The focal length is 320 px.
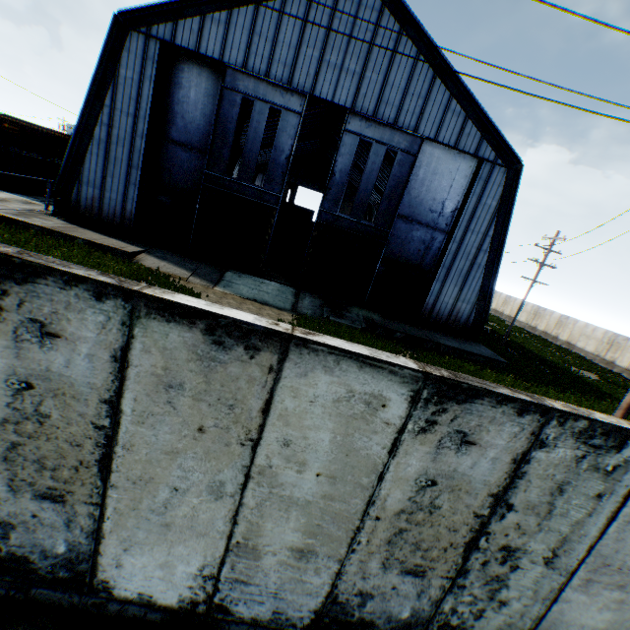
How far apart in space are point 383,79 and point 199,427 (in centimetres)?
2066

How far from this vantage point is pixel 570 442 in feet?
9.64

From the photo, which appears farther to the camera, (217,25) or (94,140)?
(94,140)

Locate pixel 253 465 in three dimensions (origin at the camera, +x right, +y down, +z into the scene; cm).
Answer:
(-57, 139, 291)

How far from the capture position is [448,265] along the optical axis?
20234 mm

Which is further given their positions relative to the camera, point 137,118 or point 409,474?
point 137,118

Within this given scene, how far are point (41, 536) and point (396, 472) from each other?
3.51 metres

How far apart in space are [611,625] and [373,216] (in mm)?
58679

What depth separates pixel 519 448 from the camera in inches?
116

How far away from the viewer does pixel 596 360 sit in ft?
108

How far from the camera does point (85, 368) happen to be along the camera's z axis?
2.61 m

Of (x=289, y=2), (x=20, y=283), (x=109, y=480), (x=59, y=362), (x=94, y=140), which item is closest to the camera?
(x=20, y=283)

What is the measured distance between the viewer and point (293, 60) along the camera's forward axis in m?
16.9

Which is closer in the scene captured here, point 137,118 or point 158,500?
point 158,500

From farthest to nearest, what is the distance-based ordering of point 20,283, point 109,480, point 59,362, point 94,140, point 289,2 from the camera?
point 94,140 → point 289,2 → point 109,480 → point 59,362 → point 20,283

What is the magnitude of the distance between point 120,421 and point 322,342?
1.90 metres

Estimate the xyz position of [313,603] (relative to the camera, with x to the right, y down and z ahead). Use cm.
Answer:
(-2, 315, 344)

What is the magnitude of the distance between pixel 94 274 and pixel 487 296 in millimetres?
22527

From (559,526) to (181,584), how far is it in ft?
13.0

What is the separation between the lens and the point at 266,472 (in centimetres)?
294

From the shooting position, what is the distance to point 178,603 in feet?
11.1

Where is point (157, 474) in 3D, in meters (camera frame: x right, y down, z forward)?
(-1.46, 1.48, 2.92)

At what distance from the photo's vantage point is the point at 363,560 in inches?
129
